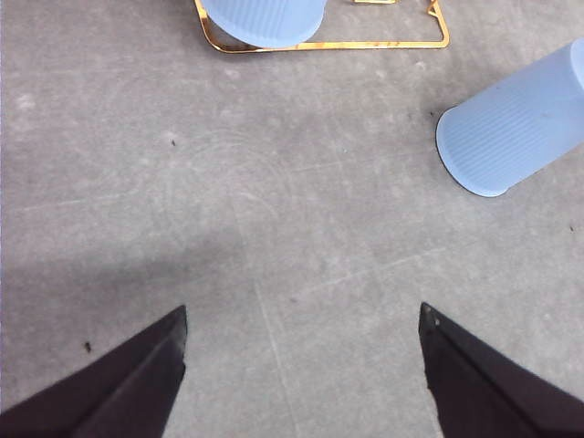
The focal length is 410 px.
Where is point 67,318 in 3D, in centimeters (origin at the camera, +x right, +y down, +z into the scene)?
(-11.8, 5.0, 20.9)

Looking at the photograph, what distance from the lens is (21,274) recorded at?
20.7cm

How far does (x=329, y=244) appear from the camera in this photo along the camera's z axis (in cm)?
28.0

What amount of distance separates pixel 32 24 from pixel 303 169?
0.186m

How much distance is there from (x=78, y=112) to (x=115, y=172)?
0.042 metres

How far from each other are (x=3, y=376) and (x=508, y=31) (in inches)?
20.08

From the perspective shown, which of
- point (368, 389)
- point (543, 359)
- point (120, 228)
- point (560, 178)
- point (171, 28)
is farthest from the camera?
point (560, 178)

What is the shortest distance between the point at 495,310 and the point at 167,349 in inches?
10.98

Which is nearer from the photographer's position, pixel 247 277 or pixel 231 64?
pixel 247 277

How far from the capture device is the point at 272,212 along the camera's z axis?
270 mm

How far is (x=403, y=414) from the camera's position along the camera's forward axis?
262 millimetres

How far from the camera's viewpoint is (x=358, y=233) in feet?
0.954

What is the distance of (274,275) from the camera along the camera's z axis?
0.258 meters

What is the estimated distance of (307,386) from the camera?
244 mm

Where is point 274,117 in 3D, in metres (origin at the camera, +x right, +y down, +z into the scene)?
(-0.021, -0.072, 0.293)

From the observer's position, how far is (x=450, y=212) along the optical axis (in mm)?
329

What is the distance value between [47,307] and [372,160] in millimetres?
228

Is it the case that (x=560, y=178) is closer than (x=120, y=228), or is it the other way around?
(x=120, y=228)

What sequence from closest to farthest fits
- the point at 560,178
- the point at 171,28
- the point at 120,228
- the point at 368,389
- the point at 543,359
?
the point at 120,228
the point at 368,389
the point at 171,28
the point at 543,359
the point at 560,178

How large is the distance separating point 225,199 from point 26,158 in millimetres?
109

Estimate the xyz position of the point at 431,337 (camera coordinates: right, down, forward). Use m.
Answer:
(0.035, 0.032, 0.114)

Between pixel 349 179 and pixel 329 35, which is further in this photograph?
pixel 329 35

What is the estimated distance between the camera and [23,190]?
0.219 metres
